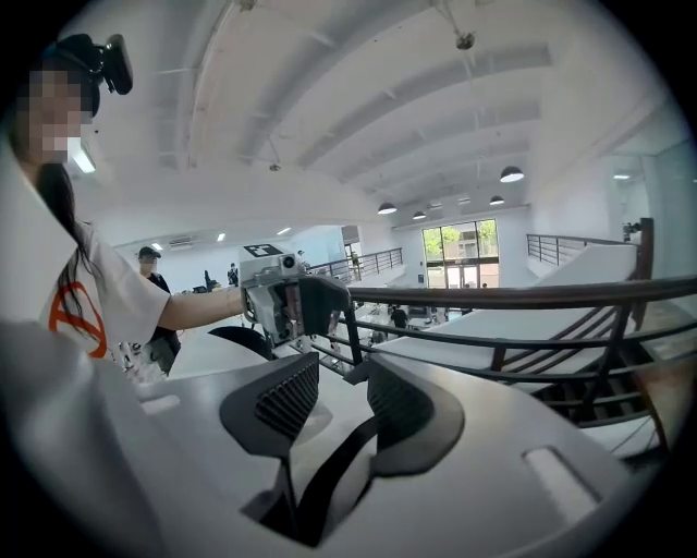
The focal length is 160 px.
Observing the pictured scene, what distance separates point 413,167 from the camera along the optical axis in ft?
13.413

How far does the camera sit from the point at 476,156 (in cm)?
316.6

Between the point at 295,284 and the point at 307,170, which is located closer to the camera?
the point at 295,284

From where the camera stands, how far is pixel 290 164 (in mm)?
3509

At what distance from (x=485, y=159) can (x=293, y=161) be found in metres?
5.040

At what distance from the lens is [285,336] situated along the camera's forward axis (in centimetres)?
23.8

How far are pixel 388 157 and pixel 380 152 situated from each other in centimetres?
24.6

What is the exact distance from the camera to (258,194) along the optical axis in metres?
3.342

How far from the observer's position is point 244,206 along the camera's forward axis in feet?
10.473

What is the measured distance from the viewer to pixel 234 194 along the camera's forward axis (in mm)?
2976

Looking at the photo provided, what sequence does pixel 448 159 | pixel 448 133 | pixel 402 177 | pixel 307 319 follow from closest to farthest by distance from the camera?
pixel 307 319
pixel 448 133
pixel 448 159
pixel 402 177

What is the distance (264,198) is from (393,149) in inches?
134.38

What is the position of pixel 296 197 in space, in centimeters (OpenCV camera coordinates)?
(-131.4, -202.0, 400.5)

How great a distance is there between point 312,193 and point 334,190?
2.740 ft

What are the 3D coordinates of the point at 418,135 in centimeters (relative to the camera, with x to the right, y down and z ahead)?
(163.2, -317.0, 292.7)

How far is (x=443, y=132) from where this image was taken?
2663 millimetres

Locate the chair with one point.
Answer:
(245, 340)

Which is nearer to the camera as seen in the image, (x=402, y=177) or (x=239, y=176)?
(x=239, y=176)
